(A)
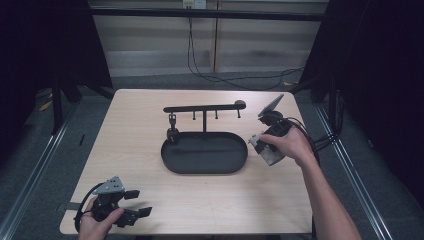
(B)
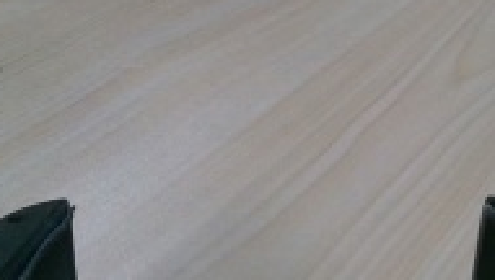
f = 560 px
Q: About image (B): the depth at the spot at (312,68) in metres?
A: 0.206
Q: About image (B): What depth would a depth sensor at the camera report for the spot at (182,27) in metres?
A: 0.198
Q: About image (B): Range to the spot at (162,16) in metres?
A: 0.198
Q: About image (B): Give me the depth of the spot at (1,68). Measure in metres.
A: 0.165
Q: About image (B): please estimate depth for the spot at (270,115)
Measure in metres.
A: 0.187
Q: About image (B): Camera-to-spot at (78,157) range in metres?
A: 0.156
